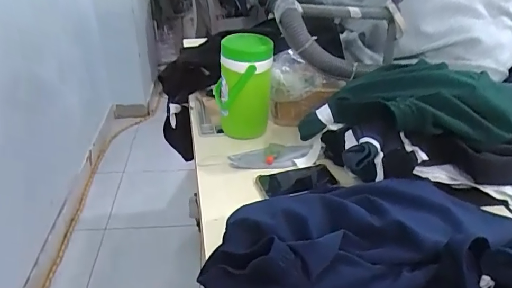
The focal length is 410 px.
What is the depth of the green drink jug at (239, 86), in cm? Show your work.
Edge pixels: (246, 33), (239, 139)
Physical size ~ 24.2 cm
Size in the image = sqrt((246 - 239)**2 + (139 - 33)**2) = 106 px
Depth = focal length * physical size / size in the image = 410 * 24.2 / 106 = 93.6 cm
